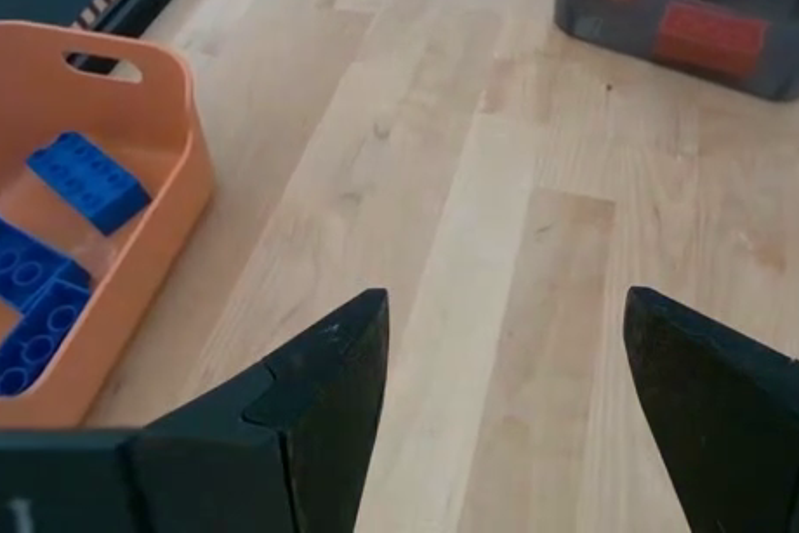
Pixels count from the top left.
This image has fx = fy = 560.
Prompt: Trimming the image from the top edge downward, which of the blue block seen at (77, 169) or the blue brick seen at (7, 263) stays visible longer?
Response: the blue brick

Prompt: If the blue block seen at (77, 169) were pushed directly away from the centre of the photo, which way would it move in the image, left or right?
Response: left

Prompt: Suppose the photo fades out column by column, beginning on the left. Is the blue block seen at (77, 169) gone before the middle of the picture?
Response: yes

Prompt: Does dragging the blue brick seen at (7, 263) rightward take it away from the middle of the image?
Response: no

